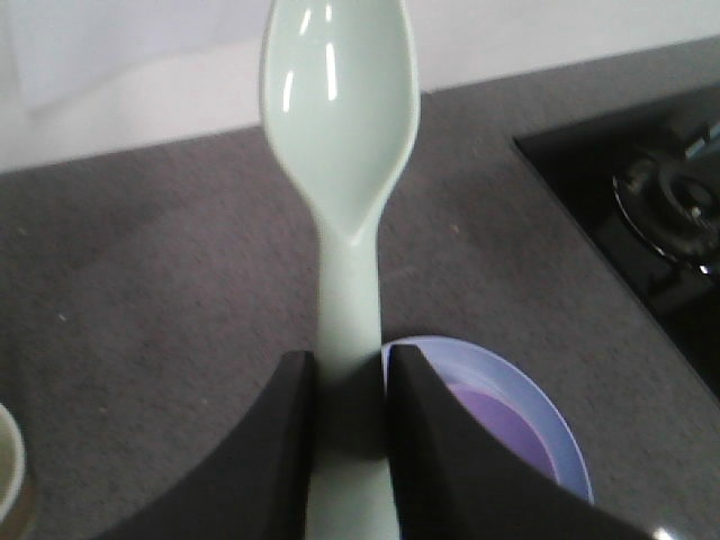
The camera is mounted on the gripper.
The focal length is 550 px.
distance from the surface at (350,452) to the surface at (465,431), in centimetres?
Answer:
Around 2.8 centimetres, point to point.
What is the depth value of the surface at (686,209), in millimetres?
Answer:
Around 617 millimetres.
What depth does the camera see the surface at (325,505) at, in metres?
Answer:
That's 0.102 metres.
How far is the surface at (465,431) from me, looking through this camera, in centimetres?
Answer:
I'd say 8.1 centimetres.
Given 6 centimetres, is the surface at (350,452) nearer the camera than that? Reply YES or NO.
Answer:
NO
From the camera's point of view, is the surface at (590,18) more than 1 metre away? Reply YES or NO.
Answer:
NO
